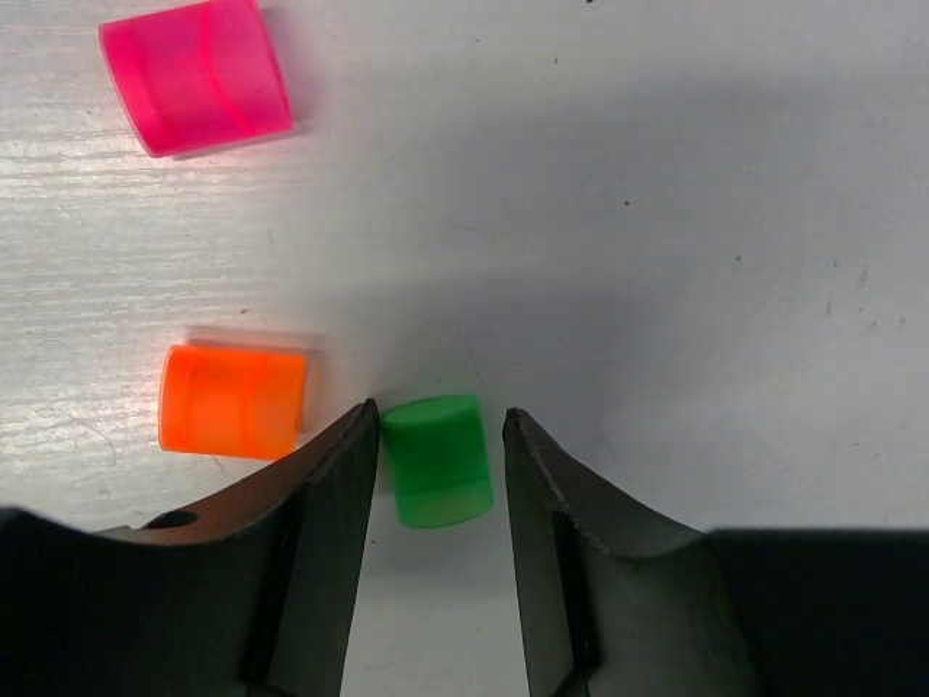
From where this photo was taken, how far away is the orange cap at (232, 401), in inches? 5 in
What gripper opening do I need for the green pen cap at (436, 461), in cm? 3 cm
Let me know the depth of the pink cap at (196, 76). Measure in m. 0.11 m
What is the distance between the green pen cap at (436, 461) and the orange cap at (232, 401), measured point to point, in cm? 5 cm
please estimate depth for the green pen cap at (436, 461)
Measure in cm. 15 cm
